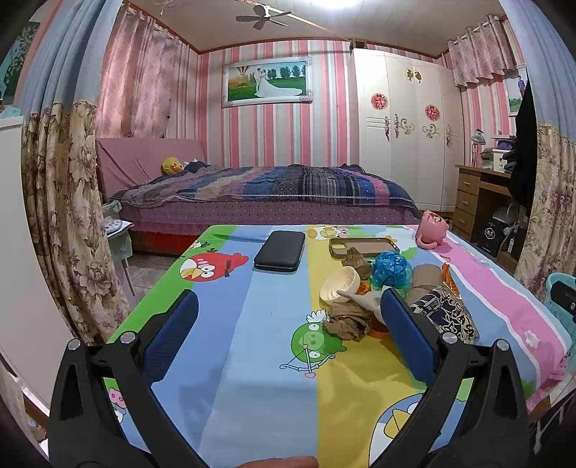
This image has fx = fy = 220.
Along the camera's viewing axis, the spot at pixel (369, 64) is 80.8 in out.
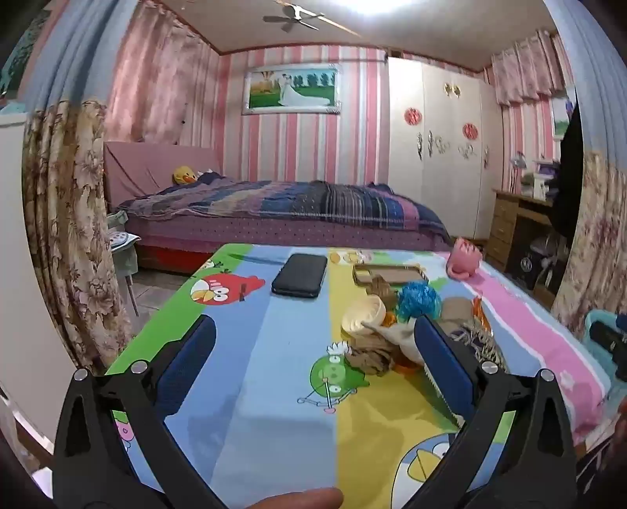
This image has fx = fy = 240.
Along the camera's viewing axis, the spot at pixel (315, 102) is 110.2 in out.
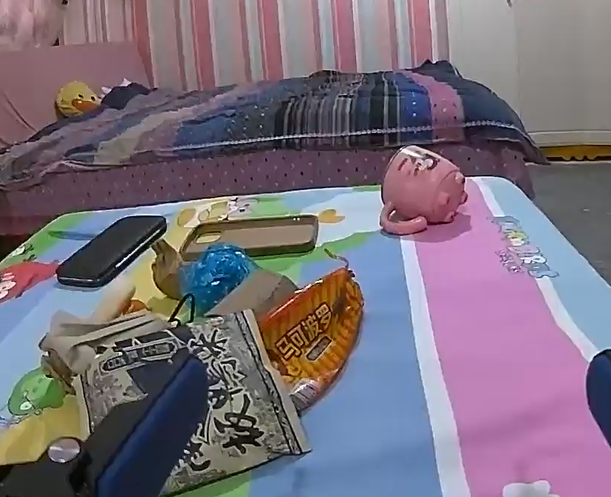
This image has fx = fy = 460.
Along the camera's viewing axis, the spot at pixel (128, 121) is 71.5 in out.
